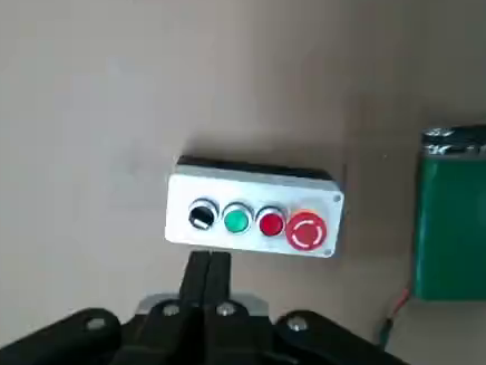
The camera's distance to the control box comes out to 419 millimeters.
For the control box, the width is 78 millimeters.
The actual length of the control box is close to 169 millimeters.
